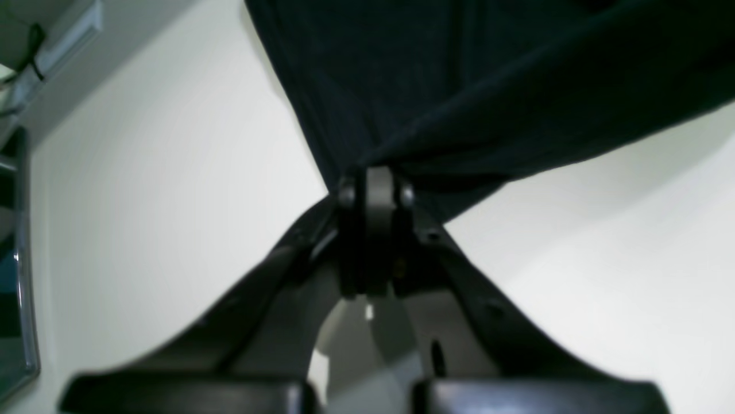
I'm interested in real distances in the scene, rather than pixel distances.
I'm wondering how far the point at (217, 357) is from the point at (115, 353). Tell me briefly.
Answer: 31.8cm
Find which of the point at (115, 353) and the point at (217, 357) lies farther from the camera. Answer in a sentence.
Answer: The point at (115, 353) is the more distant one.
